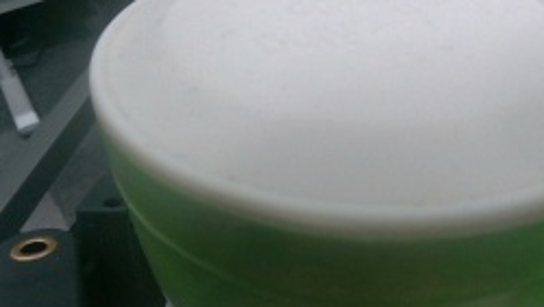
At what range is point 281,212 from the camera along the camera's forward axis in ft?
0.166

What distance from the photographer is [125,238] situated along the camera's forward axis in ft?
0.268

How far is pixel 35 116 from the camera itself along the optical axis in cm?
158.0

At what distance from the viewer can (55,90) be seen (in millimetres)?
1755

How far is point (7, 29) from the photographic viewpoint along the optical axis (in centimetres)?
192.2

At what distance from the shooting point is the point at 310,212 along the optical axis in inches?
1.97

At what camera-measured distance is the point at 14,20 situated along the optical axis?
1.941 m

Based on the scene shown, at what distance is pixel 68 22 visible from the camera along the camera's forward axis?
203.4 cm
